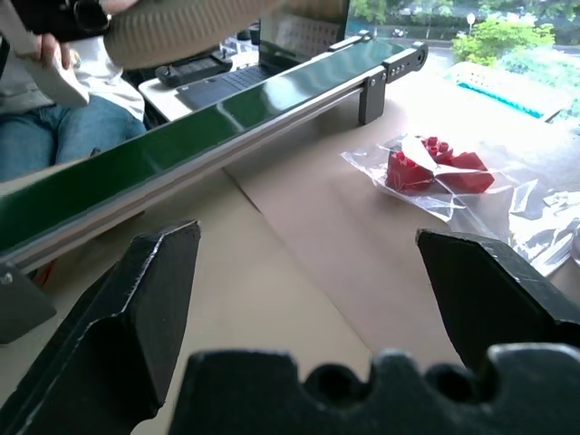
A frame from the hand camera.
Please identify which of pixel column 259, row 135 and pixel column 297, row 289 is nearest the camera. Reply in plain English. Measured from the camera, the closer of pixel column 259, row 135 and pixel column 297, row 289 is pixel column 297, row 289.
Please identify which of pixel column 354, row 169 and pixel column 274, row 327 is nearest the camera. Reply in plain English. Measured from the camera, the closer of pixel column 354, row 169 and pixel column 274, row 327 is pixel column 274, row 327.
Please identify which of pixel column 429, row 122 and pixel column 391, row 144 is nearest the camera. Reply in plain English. Measured from the camera, the closer of pixel column 429, row 122 and pixel column 391, row 144 is pixel column 391, row 144.
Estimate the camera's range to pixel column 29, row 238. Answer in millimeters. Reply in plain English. The estimated depth of pixel column 29, row 238 from the camera is 264 millimetres.
